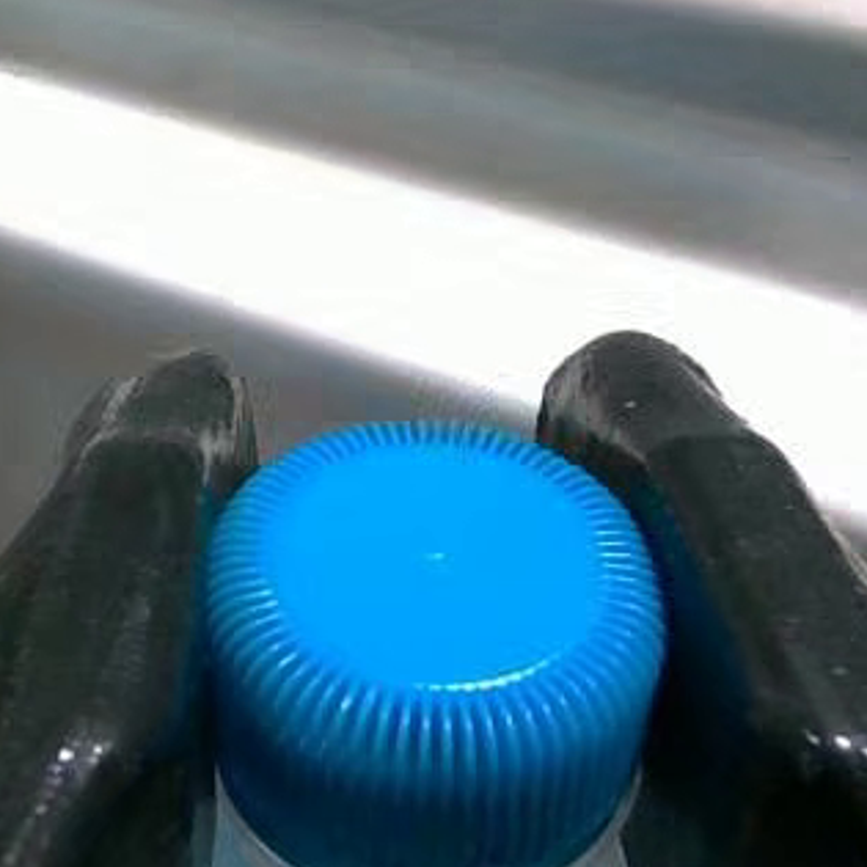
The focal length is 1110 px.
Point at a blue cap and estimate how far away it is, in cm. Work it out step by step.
Location: (436, 615)
Endpoints: (217, 681), (661, 647)
Apparent span = √((661 - 217)² + (681 - 647)²) = 445 px
Actual span ≈ 2.6 cm
Depth = focal length × actual span / apparent span = 1110 × 2.6 / 445 = 6.5 cm
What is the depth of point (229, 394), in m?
0.09
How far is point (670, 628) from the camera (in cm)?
6.8
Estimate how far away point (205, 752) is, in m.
0.06
